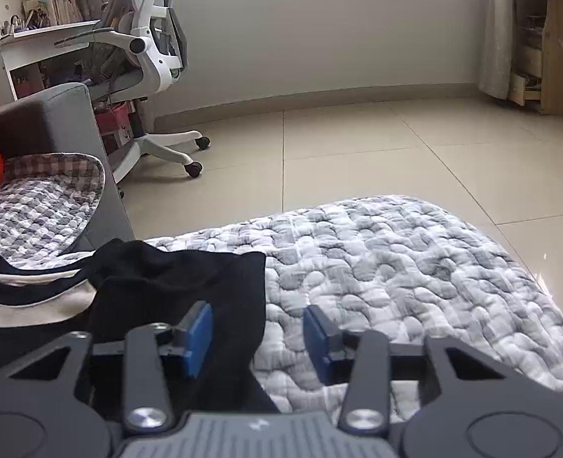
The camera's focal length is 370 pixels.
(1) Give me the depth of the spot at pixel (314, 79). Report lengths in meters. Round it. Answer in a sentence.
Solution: The camera is separated from the spot at pixel (314, 79) by 2.02 m.
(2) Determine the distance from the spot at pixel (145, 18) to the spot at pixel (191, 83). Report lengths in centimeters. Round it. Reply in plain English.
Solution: Straight-line distance, the spot at pixel (145, 18) to the spot at pixel (191, 83): 93 cm.
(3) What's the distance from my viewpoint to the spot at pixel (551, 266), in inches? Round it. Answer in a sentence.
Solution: Looking through the camera, the spot at pixel (551, 266) is about 30 in away.
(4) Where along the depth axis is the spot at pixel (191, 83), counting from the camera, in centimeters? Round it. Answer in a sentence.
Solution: In camera coordinates, the spot at pixel (191, 83) has a depth of 204 cm.
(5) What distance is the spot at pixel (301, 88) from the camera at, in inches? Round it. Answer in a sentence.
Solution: The depth of the spot at pixel (301, 88) is 81 in.
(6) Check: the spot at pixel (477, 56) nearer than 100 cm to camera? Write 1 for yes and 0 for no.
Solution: 0
